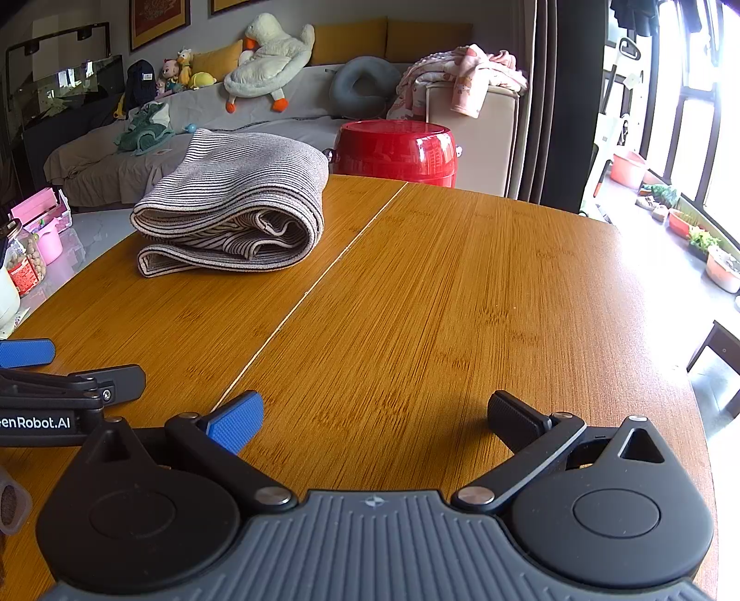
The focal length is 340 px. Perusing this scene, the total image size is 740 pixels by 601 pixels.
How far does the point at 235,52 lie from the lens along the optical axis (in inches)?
55.83

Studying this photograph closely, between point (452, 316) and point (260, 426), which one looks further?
point (452, 316)

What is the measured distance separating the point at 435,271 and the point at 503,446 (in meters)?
0.140

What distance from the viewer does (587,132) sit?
3.391 ft

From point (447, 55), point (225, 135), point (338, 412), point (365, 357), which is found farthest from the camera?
point (447, 55)

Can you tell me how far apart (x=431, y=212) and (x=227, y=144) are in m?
0.217

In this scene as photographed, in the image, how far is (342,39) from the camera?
4.155 ft

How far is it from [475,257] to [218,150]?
0.261 m

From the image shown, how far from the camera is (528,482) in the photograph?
0.196ft

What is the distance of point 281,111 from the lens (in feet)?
4.626

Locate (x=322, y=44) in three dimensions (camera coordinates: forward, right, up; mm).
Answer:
(1289, -254, 1317)

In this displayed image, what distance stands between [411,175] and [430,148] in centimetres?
6.5

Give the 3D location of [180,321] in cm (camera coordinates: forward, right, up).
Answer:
(20.3, -12.8, -0.5)

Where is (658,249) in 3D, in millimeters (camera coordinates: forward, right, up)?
(1499, 1678, 382)

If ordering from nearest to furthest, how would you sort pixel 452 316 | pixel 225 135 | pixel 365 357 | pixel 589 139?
pixel 365 357, pixel 452 316, pixel 225 135, pixel 589 139

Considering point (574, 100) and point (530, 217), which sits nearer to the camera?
point (530, 217)

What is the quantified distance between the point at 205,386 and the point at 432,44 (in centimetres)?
167.5

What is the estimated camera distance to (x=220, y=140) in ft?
0.985

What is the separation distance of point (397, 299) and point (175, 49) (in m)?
2.547

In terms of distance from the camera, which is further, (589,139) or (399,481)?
(589,139)

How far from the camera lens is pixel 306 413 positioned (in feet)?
0.501

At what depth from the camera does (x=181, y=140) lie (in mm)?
1319

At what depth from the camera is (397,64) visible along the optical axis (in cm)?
120.2
